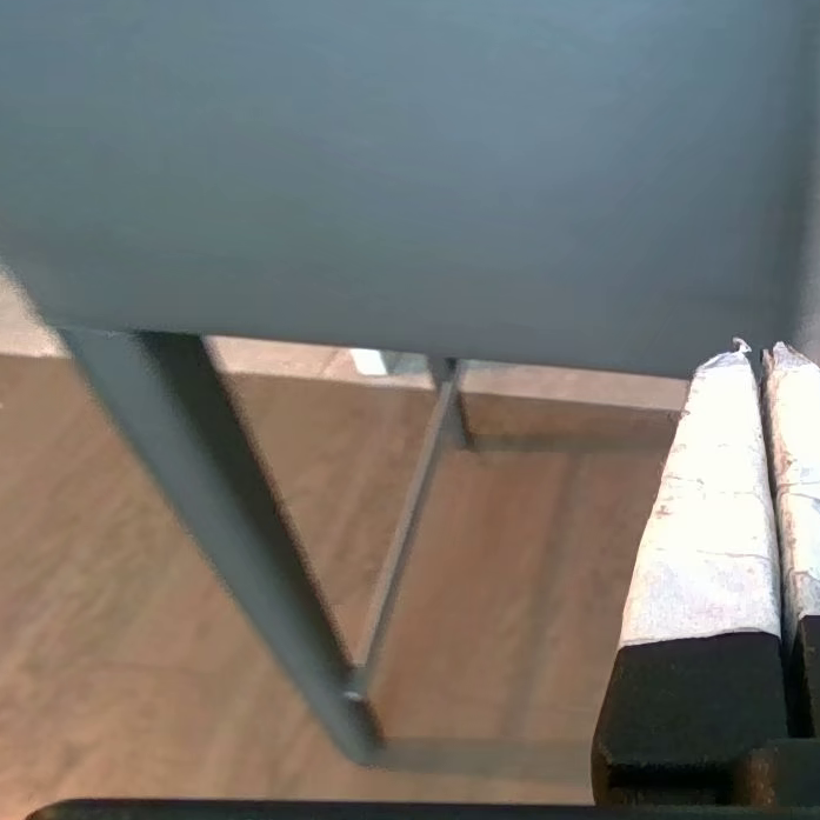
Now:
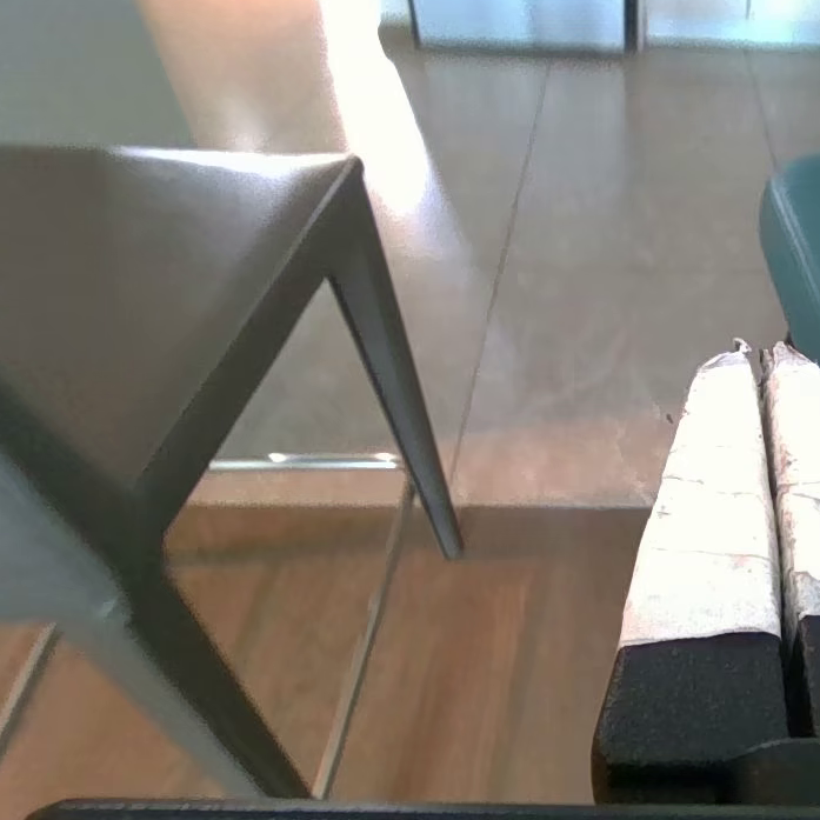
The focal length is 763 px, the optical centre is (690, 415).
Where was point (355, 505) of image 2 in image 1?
[646, 412]
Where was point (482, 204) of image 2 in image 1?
hidden
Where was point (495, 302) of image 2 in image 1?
hidden
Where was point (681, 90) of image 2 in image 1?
out of view
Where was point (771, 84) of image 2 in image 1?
out of view
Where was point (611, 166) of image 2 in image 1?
out of view
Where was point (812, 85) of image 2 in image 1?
out of view
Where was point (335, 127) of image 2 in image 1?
hidden
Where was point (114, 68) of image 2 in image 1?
out of view
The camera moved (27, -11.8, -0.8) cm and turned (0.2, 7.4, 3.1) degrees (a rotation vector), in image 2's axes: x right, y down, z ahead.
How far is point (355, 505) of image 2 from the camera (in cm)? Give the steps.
In image 1: (646, 412)
Lens distortion: small
With the camera's turn undone = (646, 412) rotated by (-0.2, -7.4, -3.1) degrees = (546, 420)
Disparity in x = 546 - 355 = 191 px
Pixels from centre = 546 - 690 = -144 px
Depth = (focal length × move right - pixels from centre × move ahead) / disparity = (763 × 27 - (-144) × (-0.8)) / 191 = (20601 - 115.2) / 191 = 20485.8 / 191 = 107.3 cm
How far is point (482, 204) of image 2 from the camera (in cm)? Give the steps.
In image 1: hidden, so can't triangulate
Depth by eye ≈ 159.2 cm
